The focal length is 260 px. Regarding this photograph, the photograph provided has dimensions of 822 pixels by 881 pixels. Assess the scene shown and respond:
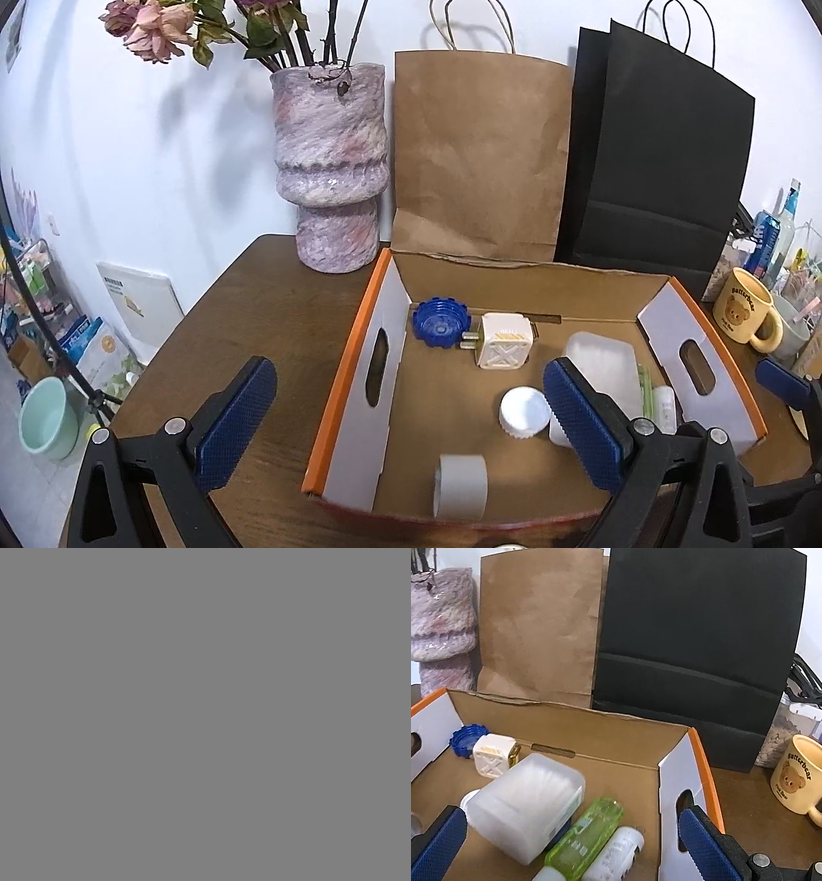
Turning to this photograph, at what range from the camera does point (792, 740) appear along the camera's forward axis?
0.975 feet

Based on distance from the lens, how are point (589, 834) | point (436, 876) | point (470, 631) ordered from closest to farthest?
point (436, 876) < point (589, 834) < point (470, 631)

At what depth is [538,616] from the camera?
1.075ft

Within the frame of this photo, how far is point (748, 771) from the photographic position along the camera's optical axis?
344mm

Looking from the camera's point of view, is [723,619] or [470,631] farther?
[470,631]

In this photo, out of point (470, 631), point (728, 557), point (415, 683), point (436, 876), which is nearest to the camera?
point (436, 876)

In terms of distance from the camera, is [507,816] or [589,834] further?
[589,834]

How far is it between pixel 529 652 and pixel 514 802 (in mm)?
247

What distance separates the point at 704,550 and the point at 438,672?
0.419 metres

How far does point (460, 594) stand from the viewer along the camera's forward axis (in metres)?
0.302

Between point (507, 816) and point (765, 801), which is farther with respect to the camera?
point (765, 801)

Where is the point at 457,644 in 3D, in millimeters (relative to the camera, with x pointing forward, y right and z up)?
(326, -238, 113)

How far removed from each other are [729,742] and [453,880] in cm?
35.5

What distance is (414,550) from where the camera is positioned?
239 mm

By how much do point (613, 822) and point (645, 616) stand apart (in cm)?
22.0

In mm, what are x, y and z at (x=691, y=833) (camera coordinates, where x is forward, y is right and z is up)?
(97, 34, -49)

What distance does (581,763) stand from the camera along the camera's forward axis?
30.4 centimetres

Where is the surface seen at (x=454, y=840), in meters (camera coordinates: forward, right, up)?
(0.079, -0.064, -0.051)

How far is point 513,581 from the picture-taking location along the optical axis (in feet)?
1.043

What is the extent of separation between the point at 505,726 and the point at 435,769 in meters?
0.108

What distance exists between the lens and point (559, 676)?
354mm

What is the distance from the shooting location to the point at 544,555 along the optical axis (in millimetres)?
296

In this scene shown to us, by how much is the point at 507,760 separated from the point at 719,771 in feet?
0.925
